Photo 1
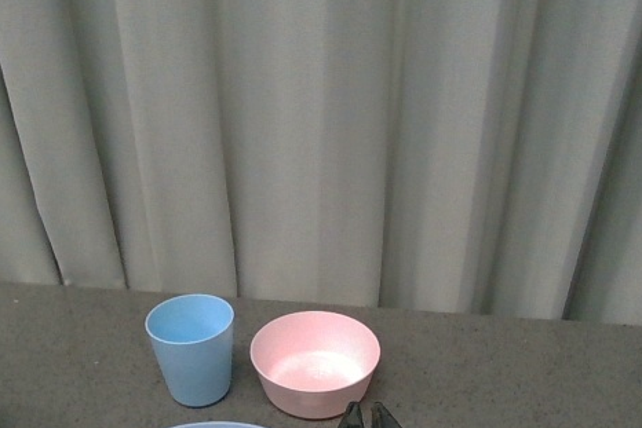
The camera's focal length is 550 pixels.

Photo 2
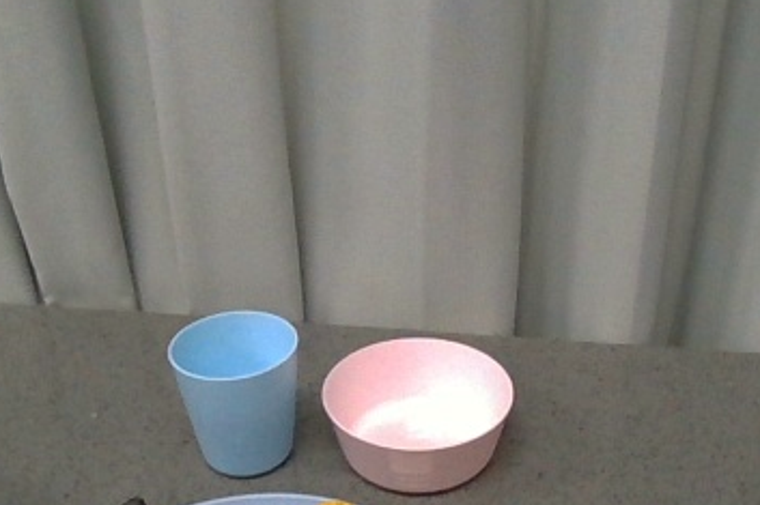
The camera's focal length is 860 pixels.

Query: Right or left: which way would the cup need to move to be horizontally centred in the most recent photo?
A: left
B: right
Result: B: right
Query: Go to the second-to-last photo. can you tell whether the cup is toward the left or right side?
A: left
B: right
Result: A: left
